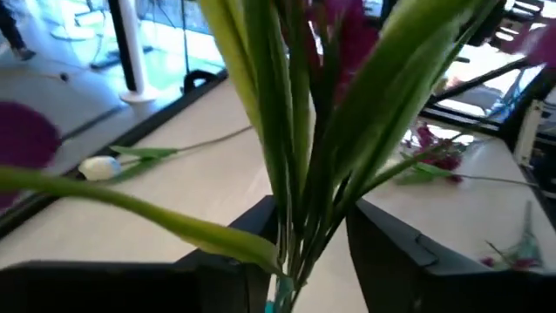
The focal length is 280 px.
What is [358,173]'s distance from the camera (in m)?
0.095

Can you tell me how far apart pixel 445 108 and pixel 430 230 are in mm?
433

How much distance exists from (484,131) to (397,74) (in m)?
0.765

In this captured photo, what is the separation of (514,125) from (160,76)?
7.524 ft

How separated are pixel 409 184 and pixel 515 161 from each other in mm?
299

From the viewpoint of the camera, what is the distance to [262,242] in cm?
7.3

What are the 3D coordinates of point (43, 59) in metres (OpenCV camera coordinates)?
(-1.870, -0.770, 2.251)

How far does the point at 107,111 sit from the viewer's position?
1.846m

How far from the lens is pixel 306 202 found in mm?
96

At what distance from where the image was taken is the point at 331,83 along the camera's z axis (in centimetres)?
9.0

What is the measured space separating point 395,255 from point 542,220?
57.9cm

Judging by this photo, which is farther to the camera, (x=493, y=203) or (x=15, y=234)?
(x=493, y=203)

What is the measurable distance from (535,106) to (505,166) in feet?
0.566

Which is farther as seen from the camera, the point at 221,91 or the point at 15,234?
the point at 221,91

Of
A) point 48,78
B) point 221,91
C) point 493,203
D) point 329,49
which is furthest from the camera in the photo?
point 48,78

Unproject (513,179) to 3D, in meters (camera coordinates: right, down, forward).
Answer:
(0.463, 0.044, 0.543)

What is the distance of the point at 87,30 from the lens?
8.895ft

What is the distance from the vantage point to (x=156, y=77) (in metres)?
2.261

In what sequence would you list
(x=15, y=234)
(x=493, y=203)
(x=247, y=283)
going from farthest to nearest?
(x=493, y=203)
(x=15, y=234)
(x=247, y=283)

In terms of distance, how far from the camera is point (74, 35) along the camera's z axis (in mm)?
2657

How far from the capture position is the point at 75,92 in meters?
1.953

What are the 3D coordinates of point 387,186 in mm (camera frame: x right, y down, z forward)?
(188, 51, 482)

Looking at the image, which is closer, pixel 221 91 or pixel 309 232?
pixel 309 232
